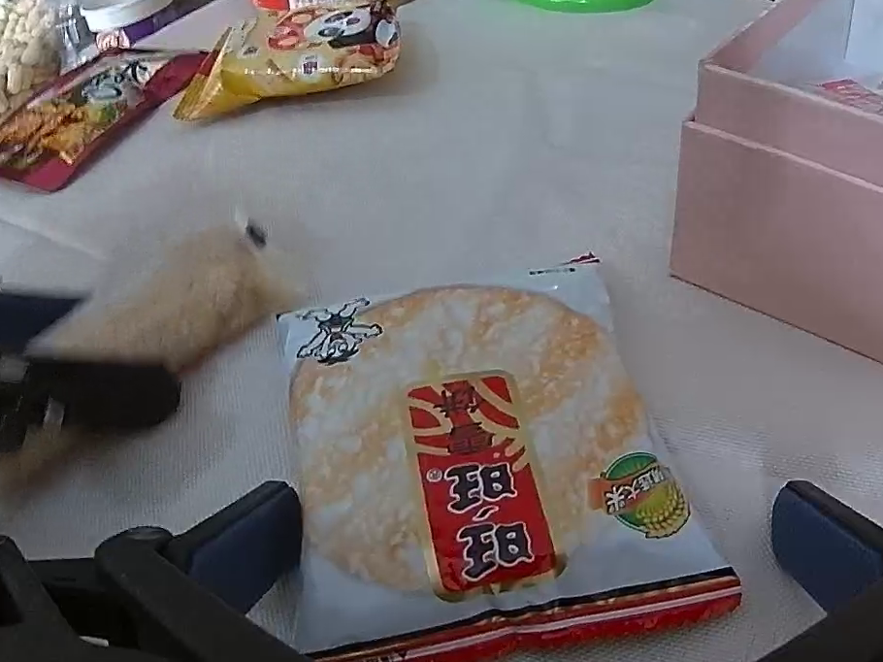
Tell me the distance between the camera and the red snack packet seen at (41, 146). [millimetres] Answer in a sentence.

The red snack packet seen at (41, 146) is at a depth of 271 mm.

Tell me the distance between the camera and the red label seen at (488, 527). [millimetres] Answer in a sentence.

The red label seen at (488, 527) is at a depth of 131 mm.

In the real world, how wide is the red label seen at (488, 527) in millimetres? Answer in a sentence.

The red label seen at (488, 527) has a width of 22 mm.

distance from the red label seen at (488, 527) to the red snack packet seen at (41, 146) in millimetres? Answer in a sentence.

Between the red label seen at (488, 527) and the red snack packet seen at (41, 146), the distance is 286 mm.

